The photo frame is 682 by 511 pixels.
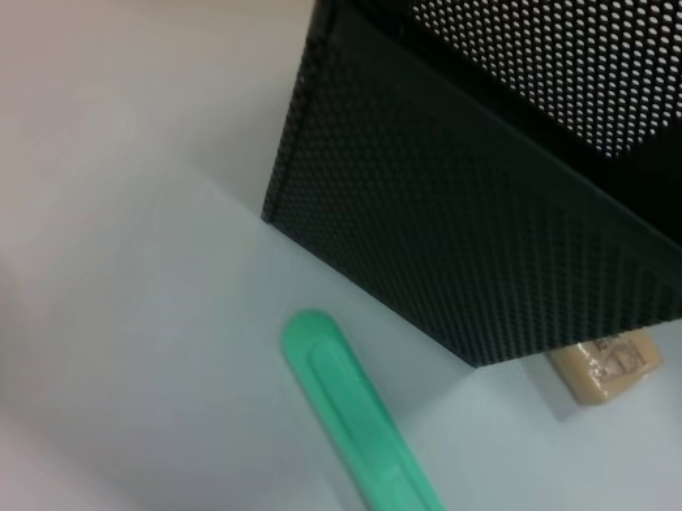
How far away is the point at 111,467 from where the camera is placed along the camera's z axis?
19.5 centimetres

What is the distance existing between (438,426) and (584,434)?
41 mm

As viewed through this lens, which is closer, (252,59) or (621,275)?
(621,275)

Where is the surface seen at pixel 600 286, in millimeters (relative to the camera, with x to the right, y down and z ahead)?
(44, 5, 134)

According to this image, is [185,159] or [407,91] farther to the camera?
[185,159]

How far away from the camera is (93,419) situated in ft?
0.645

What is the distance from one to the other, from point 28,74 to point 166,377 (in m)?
0.089

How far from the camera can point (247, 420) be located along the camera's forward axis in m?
0.202

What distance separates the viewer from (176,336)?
205 mm

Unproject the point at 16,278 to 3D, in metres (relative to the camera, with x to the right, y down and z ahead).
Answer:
(-0.081, 0.006, 0.202)

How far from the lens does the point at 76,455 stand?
0.637ft

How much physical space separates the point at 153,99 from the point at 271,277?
0.193 feet

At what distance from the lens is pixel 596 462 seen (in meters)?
0.216

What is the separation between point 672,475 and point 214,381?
5.02 inches

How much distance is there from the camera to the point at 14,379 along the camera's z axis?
19.6cm

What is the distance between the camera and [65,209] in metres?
0.208

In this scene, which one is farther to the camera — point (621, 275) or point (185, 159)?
point (185, 159)

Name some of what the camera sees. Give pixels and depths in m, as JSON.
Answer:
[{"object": "art knife", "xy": [376, 456], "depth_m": 0.200}]
